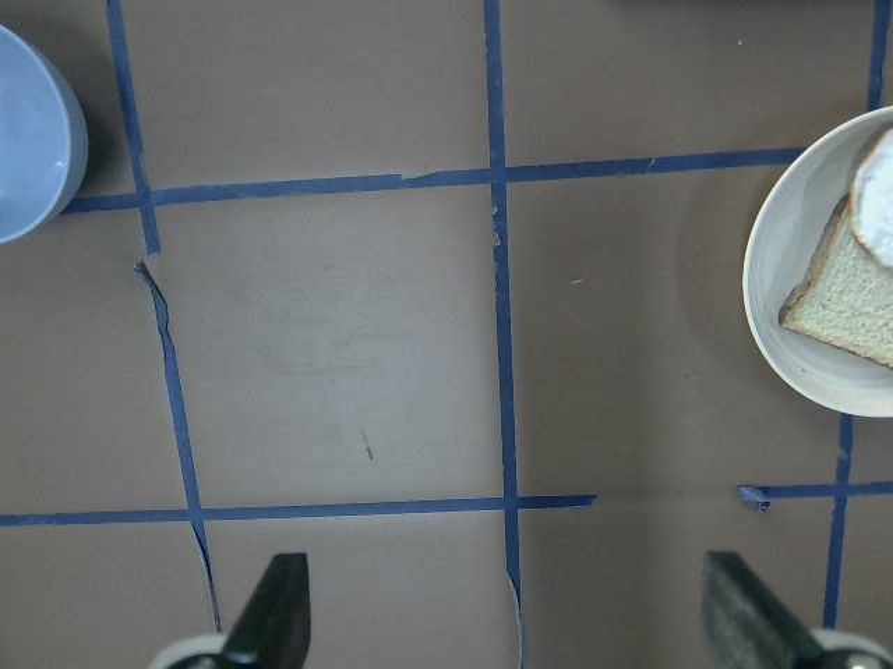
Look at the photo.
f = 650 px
**How much more must the gripper move forward for its fingers to be level with the bread at [842, 303], in centimeters?**
26.9

**From the jaws, how far left or right is the bread at [842, 303], in centimeters?**
24.0 to the right

**How far is the plate at [847, 383] from where the fingertips are, in centimeters?**
38.4

**What vertical jog, in the gripper frame, puts the fingertips in line with the bread at [842, 303], in centimeters?**
5.0 up

